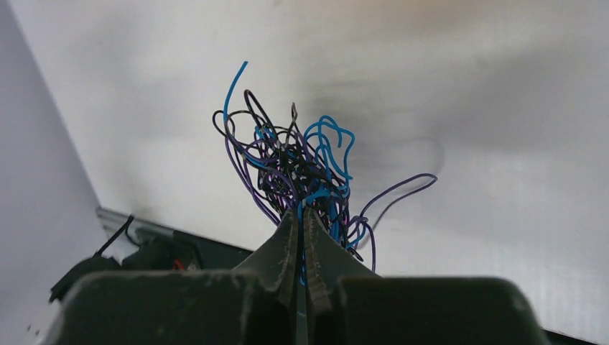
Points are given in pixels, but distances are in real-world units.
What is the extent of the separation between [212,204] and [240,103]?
149 mm

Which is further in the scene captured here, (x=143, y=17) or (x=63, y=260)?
(x=63, y=260)

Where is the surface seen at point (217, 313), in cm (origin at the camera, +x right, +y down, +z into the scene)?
(-0.9, 1.3, 3.0)

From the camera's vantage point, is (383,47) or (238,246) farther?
(238,246)

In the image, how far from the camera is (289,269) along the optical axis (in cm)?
7.6

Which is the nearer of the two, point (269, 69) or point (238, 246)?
point (269, 69)

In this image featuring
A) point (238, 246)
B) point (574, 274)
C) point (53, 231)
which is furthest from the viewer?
point (53, 231)

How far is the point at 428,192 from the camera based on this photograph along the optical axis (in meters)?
0.206

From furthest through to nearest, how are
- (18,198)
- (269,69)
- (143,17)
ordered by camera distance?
1. (18,198)
2. (143,17)
3. (269,69)

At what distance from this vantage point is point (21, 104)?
58.4 centimetres

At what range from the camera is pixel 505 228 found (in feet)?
0.607

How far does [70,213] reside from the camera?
2.207 ft

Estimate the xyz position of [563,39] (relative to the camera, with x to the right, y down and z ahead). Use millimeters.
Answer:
(118, -62, 140)

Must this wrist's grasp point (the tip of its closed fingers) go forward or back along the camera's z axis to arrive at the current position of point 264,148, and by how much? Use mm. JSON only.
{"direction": "forward", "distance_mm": 34}

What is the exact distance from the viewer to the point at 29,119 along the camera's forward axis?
0.595 meters

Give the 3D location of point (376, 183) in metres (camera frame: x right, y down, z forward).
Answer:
(0.052, 0.006, 0.227)

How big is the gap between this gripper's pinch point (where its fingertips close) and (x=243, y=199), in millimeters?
196

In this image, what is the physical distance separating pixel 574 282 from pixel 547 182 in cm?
6.2

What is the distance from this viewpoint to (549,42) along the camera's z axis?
14.3 cm

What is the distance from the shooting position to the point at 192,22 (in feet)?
0.916

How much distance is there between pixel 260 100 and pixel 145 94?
0.634ft

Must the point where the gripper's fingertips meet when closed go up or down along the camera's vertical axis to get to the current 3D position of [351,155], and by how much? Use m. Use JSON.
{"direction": "up", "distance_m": 0.032}

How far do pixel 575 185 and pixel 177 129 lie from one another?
0.359 m

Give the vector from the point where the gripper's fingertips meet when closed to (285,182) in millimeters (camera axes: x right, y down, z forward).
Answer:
(-9, -14, 12)

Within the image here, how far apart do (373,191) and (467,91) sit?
9.3 centimetres

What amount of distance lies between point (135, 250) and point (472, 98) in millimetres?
662

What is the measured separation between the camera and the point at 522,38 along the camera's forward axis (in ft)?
0.485
